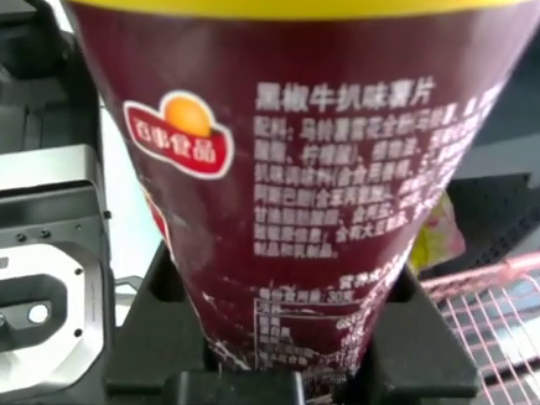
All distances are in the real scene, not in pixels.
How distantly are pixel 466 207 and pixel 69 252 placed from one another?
1.571ft

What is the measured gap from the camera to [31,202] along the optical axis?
1.330 ft

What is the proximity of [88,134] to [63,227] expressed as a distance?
114mm

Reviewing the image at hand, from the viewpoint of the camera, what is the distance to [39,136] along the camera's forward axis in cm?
44.9

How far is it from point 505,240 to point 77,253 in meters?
0.48

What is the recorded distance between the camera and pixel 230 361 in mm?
81

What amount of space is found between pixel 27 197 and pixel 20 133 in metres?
0.10

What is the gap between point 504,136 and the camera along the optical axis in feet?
1.06

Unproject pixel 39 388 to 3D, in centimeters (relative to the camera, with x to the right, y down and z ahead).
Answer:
(-19.4, 15.7, 32.8)

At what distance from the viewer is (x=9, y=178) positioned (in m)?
0.41

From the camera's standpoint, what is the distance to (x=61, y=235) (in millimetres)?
417

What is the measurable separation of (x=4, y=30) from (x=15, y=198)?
0.620 feet

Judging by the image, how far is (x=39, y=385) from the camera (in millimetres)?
329

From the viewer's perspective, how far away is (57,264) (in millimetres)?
389

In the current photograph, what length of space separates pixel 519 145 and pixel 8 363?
1.500 ft

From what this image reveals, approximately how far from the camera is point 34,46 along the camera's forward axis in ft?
1.46

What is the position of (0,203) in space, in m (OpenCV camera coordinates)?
(-0.278, 0.001, 0.396)

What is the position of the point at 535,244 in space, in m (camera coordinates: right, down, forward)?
(0.302, 0.048, 0.492)
